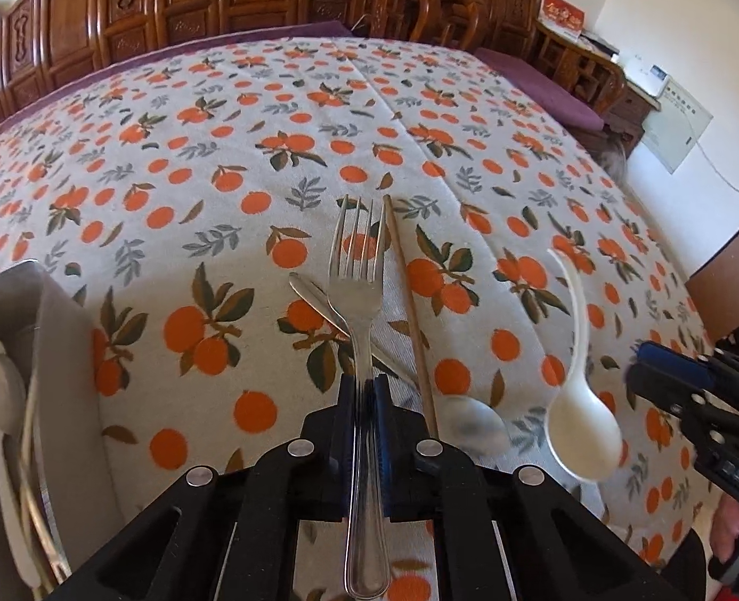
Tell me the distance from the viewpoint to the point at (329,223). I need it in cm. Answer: Around 20.5 cm
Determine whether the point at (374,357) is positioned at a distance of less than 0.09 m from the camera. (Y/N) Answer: N
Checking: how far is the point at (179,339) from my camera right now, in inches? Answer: Around 6.0 in
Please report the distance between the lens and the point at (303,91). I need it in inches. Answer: Around 11.8 in
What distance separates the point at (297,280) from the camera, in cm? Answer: Around 18.0 cm
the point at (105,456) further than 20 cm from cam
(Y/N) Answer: N
